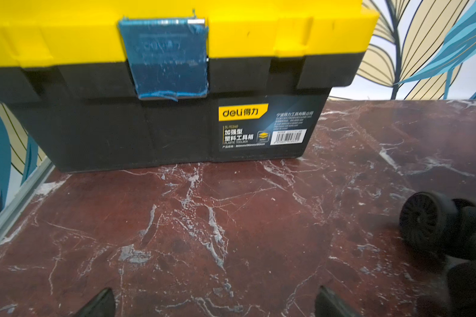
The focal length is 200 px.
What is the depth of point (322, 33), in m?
0.164
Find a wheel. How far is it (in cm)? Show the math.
Location: (429, 215)
Edges: (422, 250), (433, 191)
Apparent size = √((433 − 422)² + (250 − 191)²) = 60 px
Actual size ≈ 5.1 cm
Depth = focal length × actual size ÷ apparent size = 200 × 5.1 ÷ 60 = 17.0 cm
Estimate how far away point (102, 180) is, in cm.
26.4
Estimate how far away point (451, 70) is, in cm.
39.4
